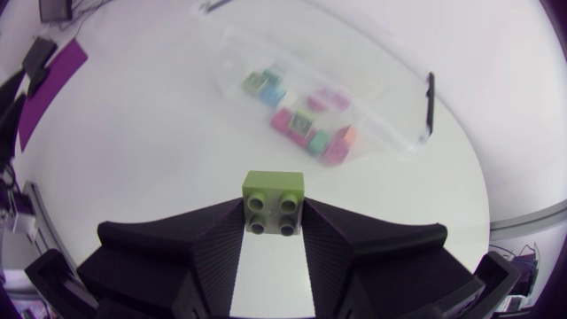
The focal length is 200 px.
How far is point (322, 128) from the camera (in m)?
0.236
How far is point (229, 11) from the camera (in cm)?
21.5
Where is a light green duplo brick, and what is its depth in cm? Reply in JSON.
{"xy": [272, 203], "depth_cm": 9.6}
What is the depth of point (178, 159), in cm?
28.3
